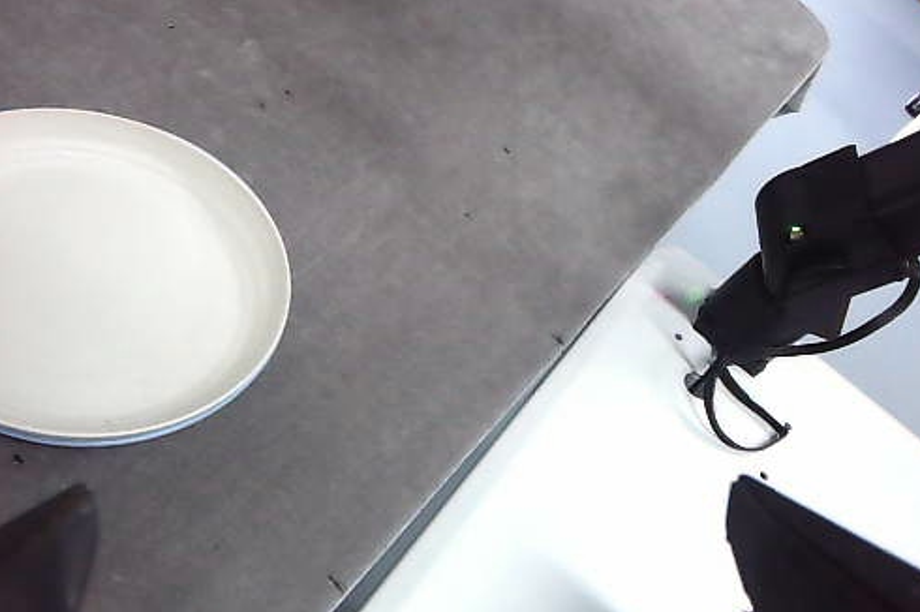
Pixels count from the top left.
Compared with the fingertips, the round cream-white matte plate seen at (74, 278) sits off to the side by 18.2 centimetres left.
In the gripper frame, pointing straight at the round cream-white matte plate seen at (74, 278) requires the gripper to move down.
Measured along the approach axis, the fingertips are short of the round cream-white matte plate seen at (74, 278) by 32.3 centimetres.
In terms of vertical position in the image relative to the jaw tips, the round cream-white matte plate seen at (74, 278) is further up.
